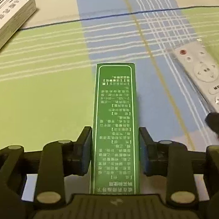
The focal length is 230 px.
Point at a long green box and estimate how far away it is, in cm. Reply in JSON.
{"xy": [116, 111], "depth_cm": 15.0}
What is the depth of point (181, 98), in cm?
23.2
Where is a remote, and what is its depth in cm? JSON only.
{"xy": [207, 77], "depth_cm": 24.2}
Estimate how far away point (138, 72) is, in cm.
24.6
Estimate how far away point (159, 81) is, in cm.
24.2
